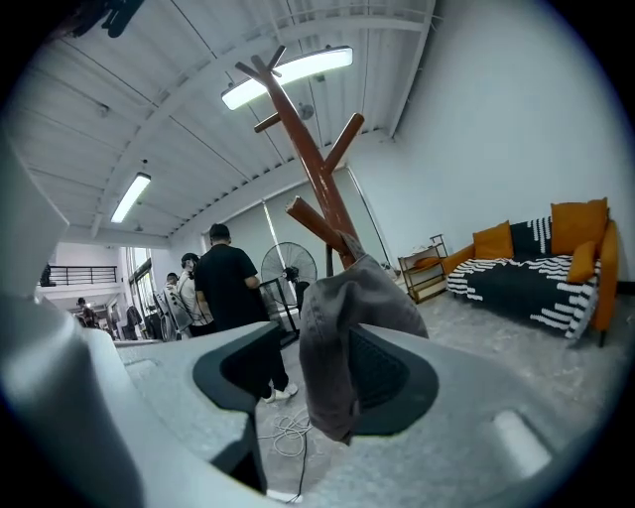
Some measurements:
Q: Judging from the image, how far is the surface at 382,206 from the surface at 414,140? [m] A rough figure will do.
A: 1.3
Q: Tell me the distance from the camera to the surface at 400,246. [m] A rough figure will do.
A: 2.2
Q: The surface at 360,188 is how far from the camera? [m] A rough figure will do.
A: 2.4
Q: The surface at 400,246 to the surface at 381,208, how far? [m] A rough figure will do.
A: 0.7
